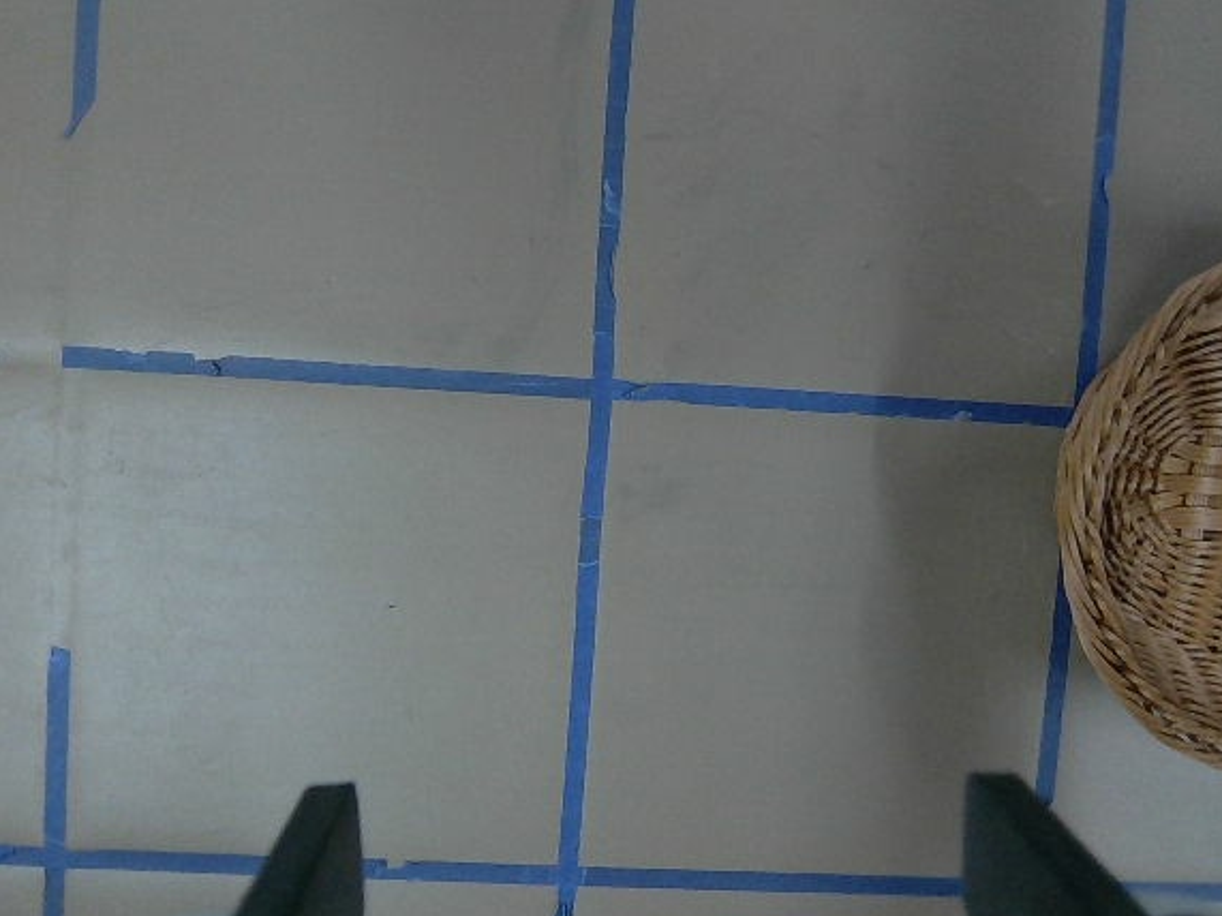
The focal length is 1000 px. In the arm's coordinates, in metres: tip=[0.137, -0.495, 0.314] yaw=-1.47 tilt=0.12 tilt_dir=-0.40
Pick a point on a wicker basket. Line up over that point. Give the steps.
Wicker basket: pixel (1161, 465)
Spot straight below the gripper: (571, 563)
Offset right in the image ≈ 0.284 m
Offset up in the image ≈ 0.042 m
Image right, in the arm's axes = (cos(yaw), sin(yaw)) = (cos(-1.47), sin(-1.47)) = (0.101, -0.995)
Image up, in the arm's axes = (-sin(yaw), cos(yaw)) = (0.995, 0.101)
Move = offset right × image right + offset up × image up = 0.284 × (0.101, -0.995) + 0.042 × (0.995, 0.101) = (0.070, -0.278) m
Target = tip + move = (0.137, -0.495) + (0.070, -0.278) = (0.207, -0.773) m
Length of the move = √(0.070² + (-0.278)²) = 0.287 m
Already lined up (within 0.02 m)? 0.287 ≥ 0.02, so no
